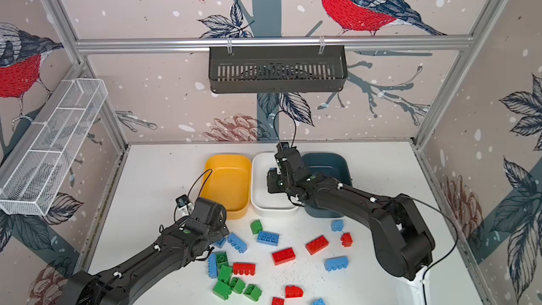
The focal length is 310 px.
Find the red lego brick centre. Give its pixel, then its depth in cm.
(346, 238), 94.0 cm
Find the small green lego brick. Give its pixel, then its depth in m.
(256, 226), 0.974 m
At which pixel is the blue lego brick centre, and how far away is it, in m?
(264, 237), 0.949 m
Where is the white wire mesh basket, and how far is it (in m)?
(36, 184), 0.718 m
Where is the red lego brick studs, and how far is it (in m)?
(238, 268), 0.884 m
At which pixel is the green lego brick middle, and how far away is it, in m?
(237, 285), 0.852 m
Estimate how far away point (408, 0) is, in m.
0.879
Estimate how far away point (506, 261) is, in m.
0.837
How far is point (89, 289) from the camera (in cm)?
46.8
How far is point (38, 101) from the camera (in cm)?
84.2
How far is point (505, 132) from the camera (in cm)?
81.9
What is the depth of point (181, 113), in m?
1.175
